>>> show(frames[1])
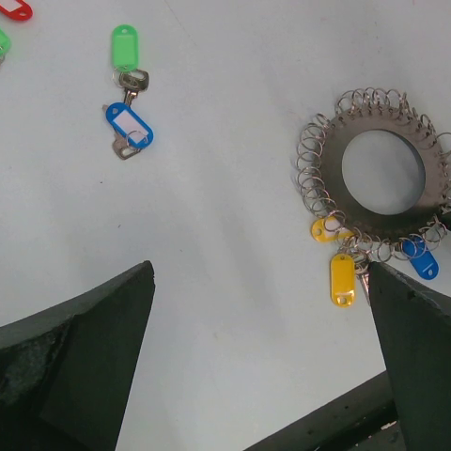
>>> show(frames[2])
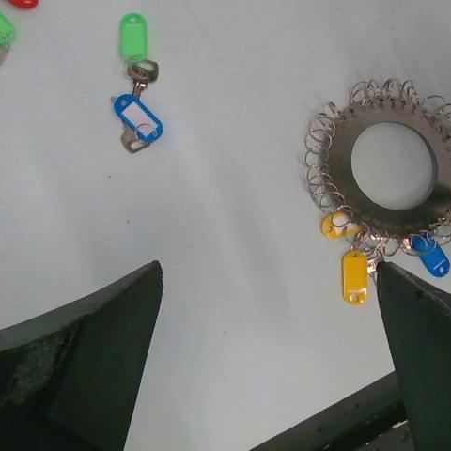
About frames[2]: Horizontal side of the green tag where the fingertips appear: right
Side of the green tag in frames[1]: left.
